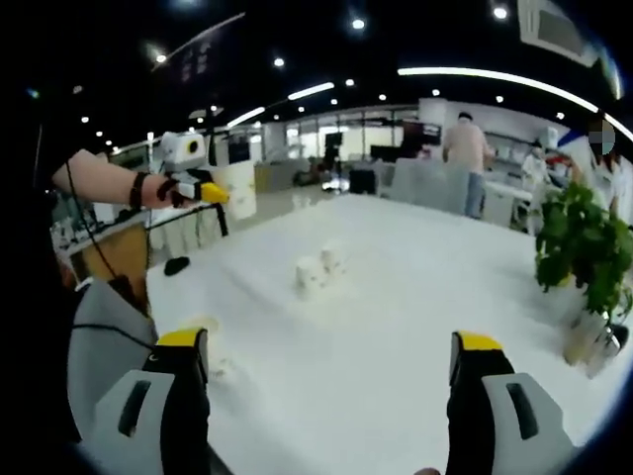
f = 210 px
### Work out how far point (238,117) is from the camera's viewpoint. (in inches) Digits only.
206.6

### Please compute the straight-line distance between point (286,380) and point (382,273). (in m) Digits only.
0.343

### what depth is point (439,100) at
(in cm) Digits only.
364.7

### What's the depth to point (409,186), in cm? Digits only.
109.8

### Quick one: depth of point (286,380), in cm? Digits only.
25.4

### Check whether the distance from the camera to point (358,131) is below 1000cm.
Yep

